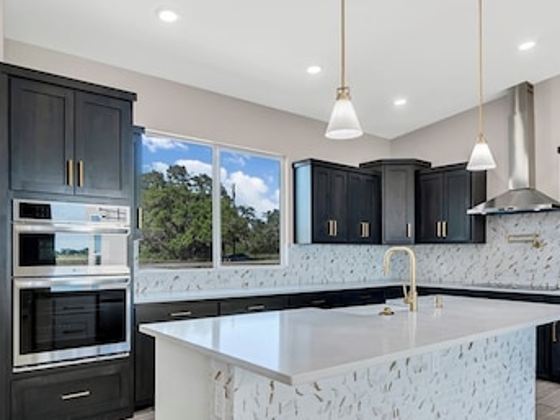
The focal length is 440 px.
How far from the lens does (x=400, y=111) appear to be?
5794 millimetres

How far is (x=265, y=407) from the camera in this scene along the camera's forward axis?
5.46ft

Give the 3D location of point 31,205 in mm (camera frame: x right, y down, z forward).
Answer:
(-1657, -17, 3049)

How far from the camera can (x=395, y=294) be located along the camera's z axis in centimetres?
571

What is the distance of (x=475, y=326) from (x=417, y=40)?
2.91m

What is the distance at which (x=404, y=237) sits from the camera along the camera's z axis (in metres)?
5.87

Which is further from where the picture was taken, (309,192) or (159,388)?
(309,192)

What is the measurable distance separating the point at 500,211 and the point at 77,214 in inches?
167

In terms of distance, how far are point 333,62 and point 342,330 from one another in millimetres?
3066

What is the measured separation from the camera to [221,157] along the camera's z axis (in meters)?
5.02

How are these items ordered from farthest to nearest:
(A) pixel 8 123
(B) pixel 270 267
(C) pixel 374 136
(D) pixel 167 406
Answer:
1. (C) pixel 374 136
2. (B) pixel 270 267
3. (A) pixel 8 123
4. (D) pixel 167 406

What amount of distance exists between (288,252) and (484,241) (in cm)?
245

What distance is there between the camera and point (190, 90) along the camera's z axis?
4.77 metres

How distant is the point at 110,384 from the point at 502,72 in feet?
15.8

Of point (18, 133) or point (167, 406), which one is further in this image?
point (18, 133)

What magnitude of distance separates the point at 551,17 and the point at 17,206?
14.6 ft

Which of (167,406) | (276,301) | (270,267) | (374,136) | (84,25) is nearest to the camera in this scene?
(167,406)

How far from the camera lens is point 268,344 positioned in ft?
5.68

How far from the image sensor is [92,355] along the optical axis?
3.18 m

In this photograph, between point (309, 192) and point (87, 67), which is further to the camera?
point (309, 192)

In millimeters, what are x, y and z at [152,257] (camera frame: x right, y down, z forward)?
(-1249, 485, 4394)

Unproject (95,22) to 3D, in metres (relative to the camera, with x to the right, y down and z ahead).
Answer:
(-1.39, -1.40, 3.59)

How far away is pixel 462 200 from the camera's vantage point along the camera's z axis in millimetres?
5484
